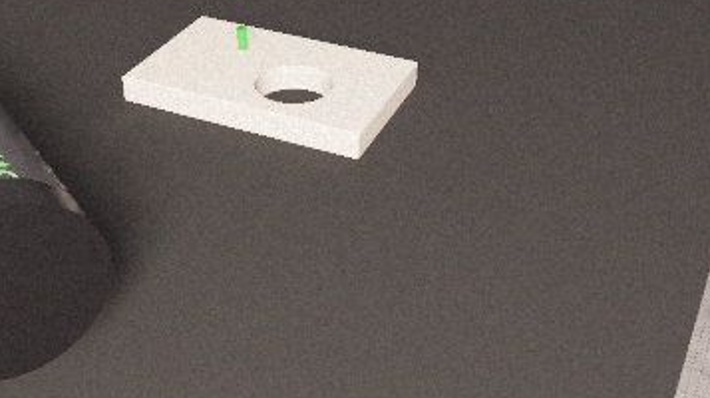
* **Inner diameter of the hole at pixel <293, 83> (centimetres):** 4
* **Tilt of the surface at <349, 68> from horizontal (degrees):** 0
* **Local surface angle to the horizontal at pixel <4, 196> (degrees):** 11
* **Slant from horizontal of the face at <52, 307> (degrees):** 90
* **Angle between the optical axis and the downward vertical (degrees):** 54
